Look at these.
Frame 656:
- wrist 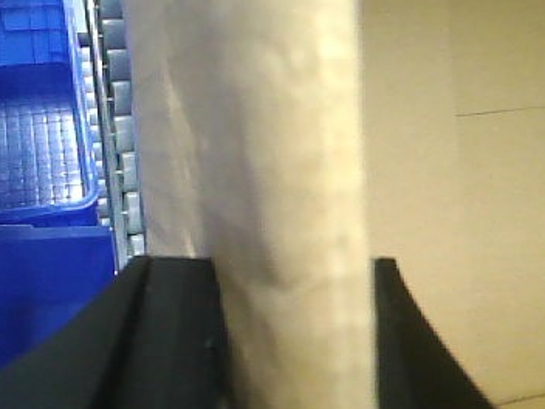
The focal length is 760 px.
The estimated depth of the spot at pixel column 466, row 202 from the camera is 34.5 centimeters.
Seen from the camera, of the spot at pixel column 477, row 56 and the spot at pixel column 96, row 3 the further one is the spot at pixel column 96, row 3.
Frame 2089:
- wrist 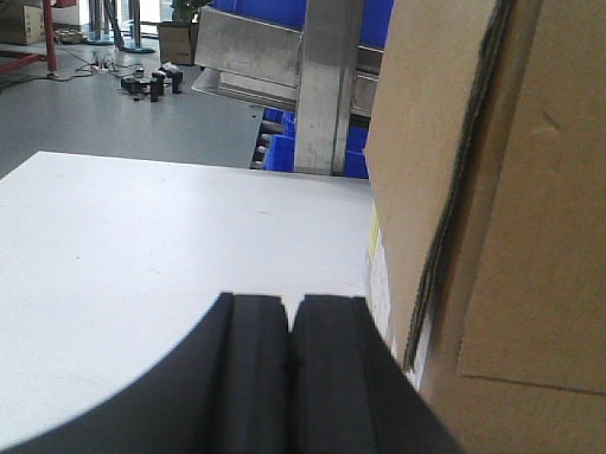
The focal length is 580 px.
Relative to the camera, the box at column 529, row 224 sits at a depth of 18.9 centimeters.
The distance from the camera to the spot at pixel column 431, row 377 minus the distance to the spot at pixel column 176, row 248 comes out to -31.2 centimeters.
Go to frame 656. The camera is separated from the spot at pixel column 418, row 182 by 33.6 centimeters.
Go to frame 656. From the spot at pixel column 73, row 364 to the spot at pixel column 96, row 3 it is 58.3 centimeters.
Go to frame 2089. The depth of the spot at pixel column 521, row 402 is 22.1 centimeters.
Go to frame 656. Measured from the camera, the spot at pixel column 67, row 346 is 9.0 centimeters away.
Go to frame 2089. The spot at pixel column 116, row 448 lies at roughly 6.5 centimeters from the camera.
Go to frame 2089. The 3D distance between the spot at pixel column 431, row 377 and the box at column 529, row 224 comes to 7.1 centimeters.
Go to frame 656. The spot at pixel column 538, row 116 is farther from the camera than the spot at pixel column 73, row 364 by 27.0 centimeters.
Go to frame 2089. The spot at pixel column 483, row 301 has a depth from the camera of 20.2 centimeters.
